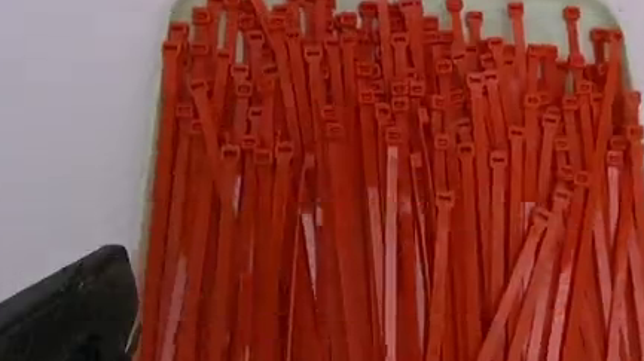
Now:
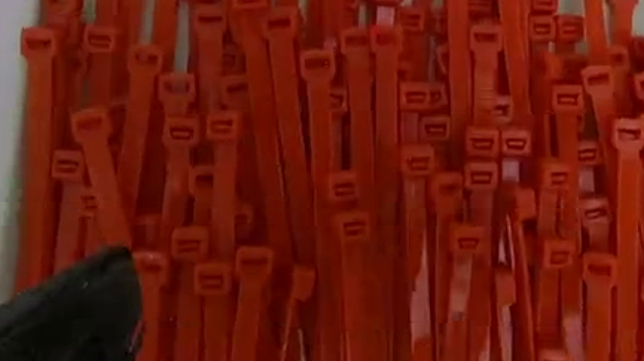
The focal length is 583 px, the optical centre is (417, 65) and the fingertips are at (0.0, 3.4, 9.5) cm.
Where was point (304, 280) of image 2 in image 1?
[309, 159]
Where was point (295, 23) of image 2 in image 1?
[300, 36]
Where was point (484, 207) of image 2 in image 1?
[402, 118]
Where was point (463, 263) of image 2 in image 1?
[392, 147]
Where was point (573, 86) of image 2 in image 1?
[446, 60]
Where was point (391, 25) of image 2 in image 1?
[350, 35]
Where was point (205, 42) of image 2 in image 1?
[253, 48]
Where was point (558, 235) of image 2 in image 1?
[441, 131]
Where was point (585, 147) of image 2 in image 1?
[456, 92]
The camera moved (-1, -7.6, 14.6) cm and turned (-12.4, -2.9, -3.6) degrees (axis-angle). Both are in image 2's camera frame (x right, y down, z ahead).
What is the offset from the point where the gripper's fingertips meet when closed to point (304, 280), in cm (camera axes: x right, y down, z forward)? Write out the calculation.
In image 1: (309, 159)
Lens distortion: small
With the camera's turn undone = (309, 159) rotated by (12.4, 2.9, 3.6) degrees = (339, 26)
Parallax in y = 26 - 280 = -254 px
Pixels from centre = 26 - 65 = -39 px
Depth = (focal length * move down - pixels from centre * move ahead) / parallax = (583 * (-7.6) - (-39) * 14.6) / (-254) = (-4430.8 - (-569.4)) / (-254) = -3861.4 / (-254) = 15.2 cm
Right of the camera = (x - centre x) * depth / focal length = (304 - 417) * 15.2 / 583 = -2.9 cm
Down from the camera = (y - centre y) * depth / focal length = (280 - 65) * 15.2 / 583 = 5.6 cm
From the fingertips = (right, down, depth) - fingertips = (-2.9, 5.6, 15.2) - (0.0, 3.4, 9.5) = (-2.9, 2.2, 5.7) cm
Between the fingers? no
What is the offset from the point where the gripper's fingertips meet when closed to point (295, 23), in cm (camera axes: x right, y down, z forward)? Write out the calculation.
In image 1: (300, 36)
Lens distortion: small
With the camera's turn undone = (300, 36) rotated by (12.4, 2.9, 3.6) degrees = (333, -100)
Parallax in y = -100 - 23 = -123 px
Pixels from centre = -100 - 65 = -165 px
Depth = (focal length * move down - pixels from centre * move ahead) / parallax = (583 * (-7.6) - (-165) * 14.6) / (-123) = (-4430.8 - (-2409)) / (-123) = -2021.8 / (-123) = 16.4 cm
Right of the camera = (x - centre x) * depth / focal length = (295 - 417) * 16.4 / 583 = -3.4 cm
Down from the camera = (y - centre y) * depth / focal length = (23 - 65) * 16.4 / 583 = -1.2 cm
From the fingertips = (right, down, depth) - fingertips = (-3.4, -1.2, 16.4) - (0.0, 3.4, 9.5) = (-3.4, -4.6, 6.9) cm
Between the fingers? no
